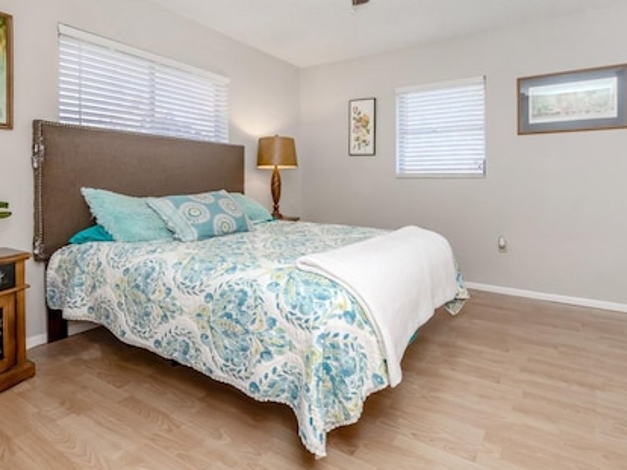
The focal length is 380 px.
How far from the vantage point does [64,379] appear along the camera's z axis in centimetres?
227

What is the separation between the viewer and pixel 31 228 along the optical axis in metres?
2.60

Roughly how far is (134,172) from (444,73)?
3.01m

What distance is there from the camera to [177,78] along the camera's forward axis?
11.1ft

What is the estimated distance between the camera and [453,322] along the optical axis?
9.55ft

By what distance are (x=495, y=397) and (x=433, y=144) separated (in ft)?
8.58

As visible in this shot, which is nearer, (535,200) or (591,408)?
(591,408)

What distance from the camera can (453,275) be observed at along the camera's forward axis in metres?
2.51

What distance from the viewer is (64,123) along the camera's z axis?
2657mm

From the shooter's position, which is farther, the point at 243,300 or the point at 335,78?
the point at 335,78

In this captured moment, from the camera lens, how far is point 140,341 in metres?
2.15

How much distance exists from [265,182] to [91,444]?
9.90 ft

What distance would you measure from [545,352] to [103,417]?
2448 millimetres

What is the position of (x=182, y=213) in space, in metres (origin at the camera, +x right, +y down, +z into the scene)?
(-0.90, -0.17, 2.75)

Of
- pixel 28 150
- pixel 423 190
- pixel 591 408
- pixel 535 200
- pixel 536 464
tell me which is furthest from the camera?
pixel 423 190

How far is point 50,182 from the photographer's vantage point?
103 inches

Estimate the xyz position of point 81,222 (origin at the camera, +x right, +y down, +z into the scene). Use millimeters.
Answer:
(-1586, -113, 2783)

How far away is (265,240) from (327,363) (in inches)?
50.6

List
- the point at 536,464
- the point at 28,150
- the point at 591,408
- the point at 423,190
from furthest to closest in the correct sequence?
the point at 423,190 > the point at 28,150 > the point at 591,408 > the point at 536,464

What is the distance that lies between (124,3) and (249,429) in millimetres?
3088

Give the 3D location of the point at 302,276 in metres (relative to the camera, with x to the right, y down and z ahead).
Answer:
(-0.04, 0.16, 1.60)

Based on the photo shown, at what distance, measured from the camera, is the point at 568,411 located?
69.3 inches

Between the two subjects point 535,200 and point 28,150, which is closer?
point 28,150
